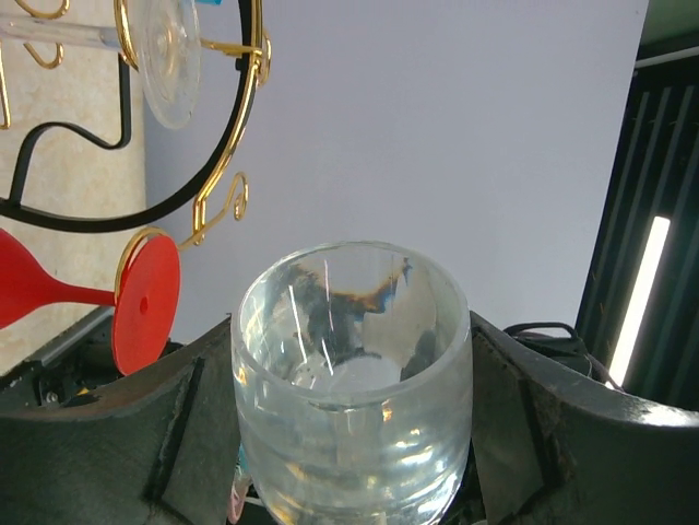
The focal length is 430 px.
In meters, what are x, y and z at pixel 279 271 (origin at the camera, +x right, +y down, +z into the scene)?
(-0.024, 0.003, 0.137)

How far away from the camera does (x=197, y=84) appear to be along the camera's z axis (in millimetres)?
215

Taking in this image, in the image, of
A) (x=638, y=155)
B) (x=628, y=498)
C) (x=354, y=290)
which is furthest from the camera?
(x=638, y=155)

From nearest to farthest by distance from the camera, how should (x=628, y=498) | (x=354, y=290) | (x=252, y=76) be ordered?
1. (x=628, y=498)
2. (x=354, y=290)
3. (x=252, y=76)

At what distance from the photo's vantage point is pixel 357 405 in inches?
3.88

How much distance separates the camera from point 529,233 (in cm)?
90.7

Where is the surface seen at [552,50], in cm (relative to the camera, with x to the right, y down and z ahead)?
(37.7, -40.5, 80.7)

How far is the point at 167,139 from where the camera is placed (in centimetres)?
82.4

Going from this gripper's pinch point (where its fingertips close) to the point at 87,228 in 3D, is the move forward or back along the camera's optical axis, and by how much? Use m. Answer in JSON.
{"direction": "forward", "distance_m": 0.164}

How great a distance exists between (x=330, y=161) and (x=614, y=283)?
89.66 inches

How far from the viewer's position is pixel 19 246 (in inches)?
8.77

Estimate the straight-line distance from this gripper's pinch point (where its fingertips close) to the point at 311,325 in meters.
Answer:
0.016

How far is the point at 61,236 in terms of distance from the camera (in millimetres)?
551

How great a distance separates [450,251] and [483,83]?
0.336m

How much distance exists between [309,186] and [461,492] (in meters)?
0.671

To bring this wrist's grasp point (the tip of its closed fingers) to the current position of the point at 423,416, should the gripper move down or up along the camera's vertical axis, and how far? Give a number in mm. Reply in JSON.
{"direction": "down", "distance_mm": 18}

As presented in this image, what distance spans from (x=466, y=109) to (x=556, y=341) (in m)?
0.593

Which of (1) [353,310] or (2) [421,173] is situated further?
(2) [421,173]

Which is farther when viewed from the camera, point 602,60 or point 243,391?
point 602,60

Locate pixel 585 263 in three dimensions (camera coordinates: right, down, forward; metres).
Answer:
(0.507, 0.000, 0.931)

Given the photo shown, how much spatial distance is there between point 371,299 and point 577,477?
0.090 meters

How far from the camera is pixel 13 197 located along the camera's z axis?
30.6 centimetres

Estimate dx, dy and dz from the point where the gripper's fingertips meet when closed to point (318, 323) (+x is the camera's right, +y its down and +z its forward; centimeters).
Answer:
(-1.4, 0.2, 0.2)

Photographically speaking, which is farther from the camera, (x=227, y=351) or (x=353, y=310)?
(x=353, y=310)

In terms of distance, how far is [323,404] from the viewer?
9.8cm

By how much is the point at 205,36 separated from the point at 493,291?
0.769m

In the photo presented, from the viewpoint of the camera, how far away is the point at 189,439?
90mm
